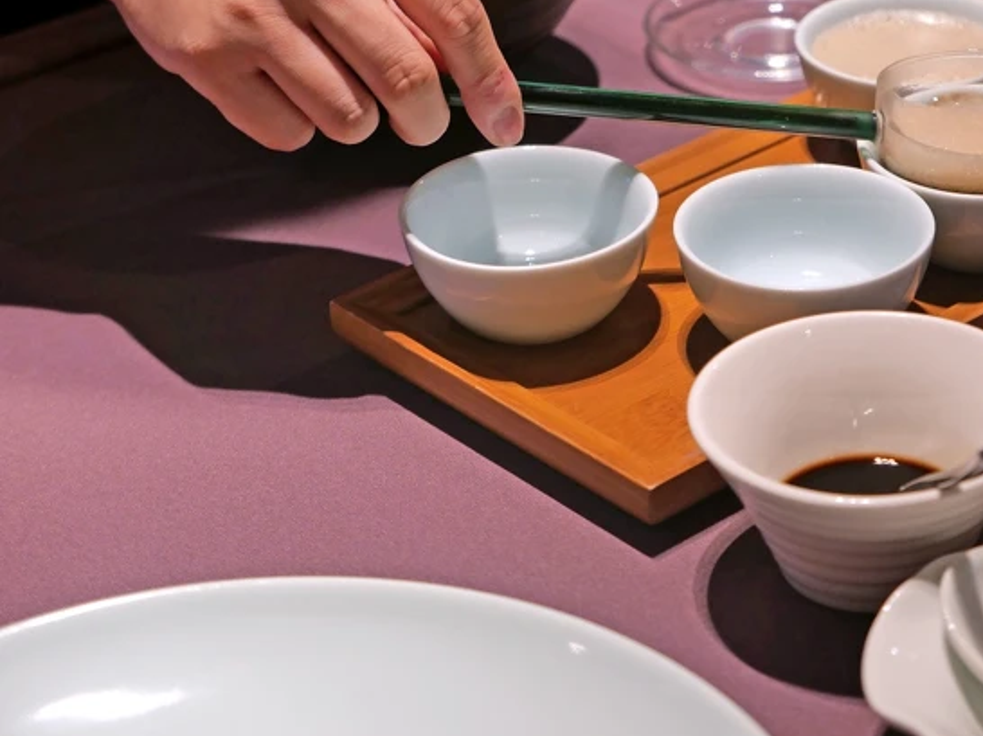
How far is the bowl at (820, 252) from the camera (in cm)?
97.3
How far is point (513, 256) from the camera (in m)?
0.968
